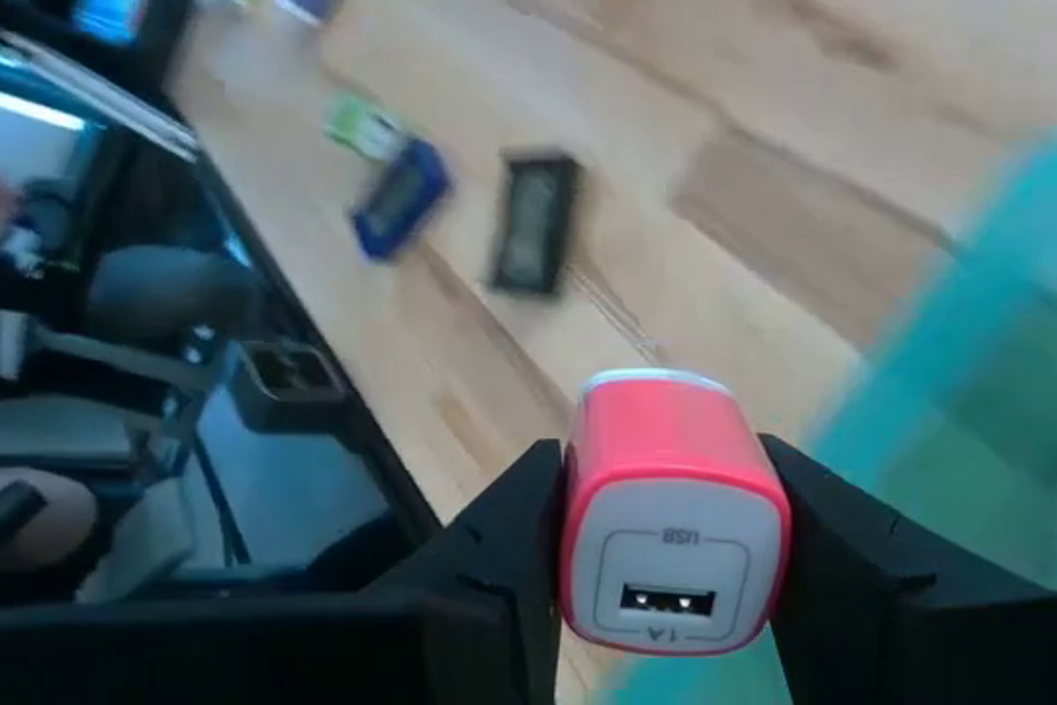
To grasp the pink USB charger block, the gripper must open about 0.028 metres.
The longest measurement of the pink USB charger block is around 0.042 metres.
From the look of it, the pink USB charger block is 0.080 metres from the camera.
